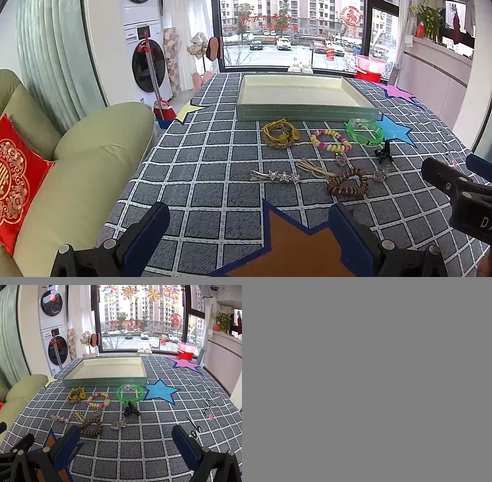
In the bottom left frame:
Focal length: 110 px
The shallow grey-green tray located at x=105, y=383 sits 34.0 centimetres from the camera.
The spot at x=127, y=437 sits 19.2 centimetres from the camera.
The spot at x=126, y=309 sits 175.6 centimetres from the camera.
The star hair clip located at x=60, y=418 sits 23.1 centimetres from the camera.
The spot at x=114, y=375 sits 40.5 centimetres from the camera.
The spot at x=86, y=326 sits 186.0 centimetres from the camera.
